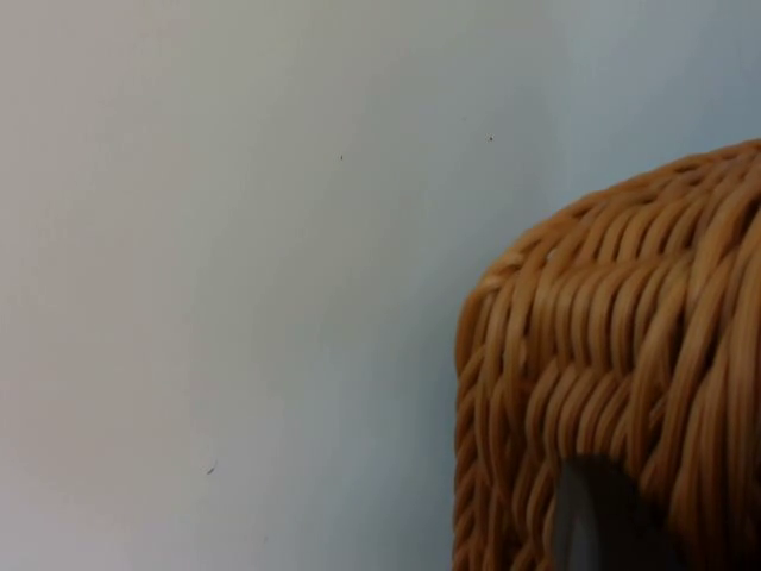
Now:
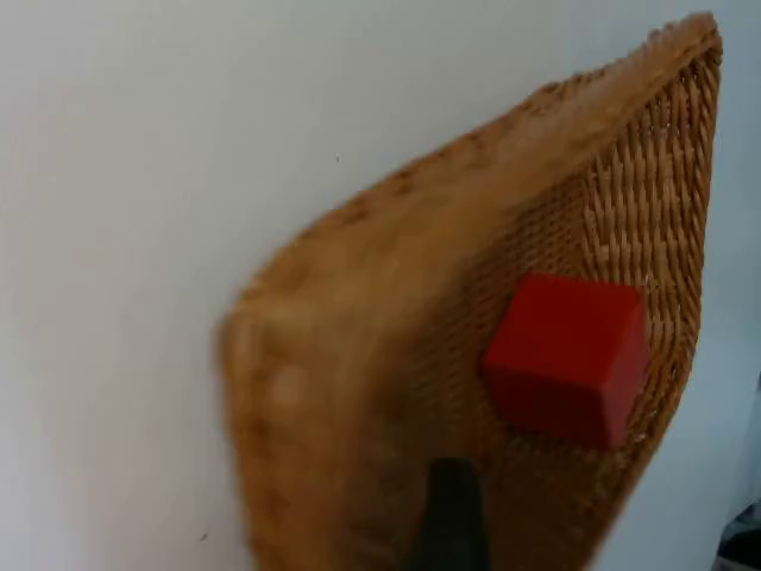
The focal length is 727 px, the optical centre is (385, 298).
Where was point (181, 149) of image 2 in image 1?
[198, 129]
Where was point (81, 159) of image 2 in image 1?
[116, 130]
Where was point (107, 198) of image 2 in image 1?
[135, 163]
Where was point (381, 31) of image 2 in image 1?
[377, 45]
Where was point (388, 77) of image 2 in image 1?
[382, 85]
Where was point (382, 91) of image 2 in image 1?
[376, 95]
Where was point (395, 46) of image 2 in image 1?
[389, 59]
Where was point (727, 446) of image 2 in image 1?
hidden
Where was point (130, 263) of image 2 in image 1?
[150, 219]
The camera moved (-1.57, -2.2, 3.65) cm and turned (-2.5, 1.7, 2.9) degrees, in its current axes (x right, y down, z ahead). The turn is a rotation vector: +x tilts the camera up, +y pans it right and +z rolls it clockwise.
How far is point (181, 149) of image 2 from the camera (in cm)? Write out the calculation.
Same point in image 1: (198, 129)
Lens distortion: small
Without the rotation = (198, 129) rotated by (2.5, -1.7, -2.9) degrees = (163, 104)
Disparity in y = 104 - 149 = -45 px
Pixels from centre = 104 - 298 = -194 px
Depth = (focal length * move down - pixels from centre * move ahead) / disparity = (727 * (-2.2) - (-194) * 3.65) / (-45) = (-1599.4 - (-708.1)) / (-45) = -891.3 / (-45) = 19.8 cm
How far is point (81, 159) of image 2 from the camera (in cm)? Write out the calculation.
Same point in image 1: (116, 130)
Lens distortion: small
Without the rotation = (116, 130) rotated by (2.5, -1.7, -2.9) degrees = (79, 109)
Disparity in y = 109 - 159 = -50 px
Pixels from centre = 109 - 298 = -189 px
Depth = (focal length * move down - pixels from centre * move ahead) / disparity = (727 * (-2.2) - (-189) * 3.65) / (-50) = (-1599.4 - (-689.85)) / (-50) = -909.55 / (-50) = 18.2 cm
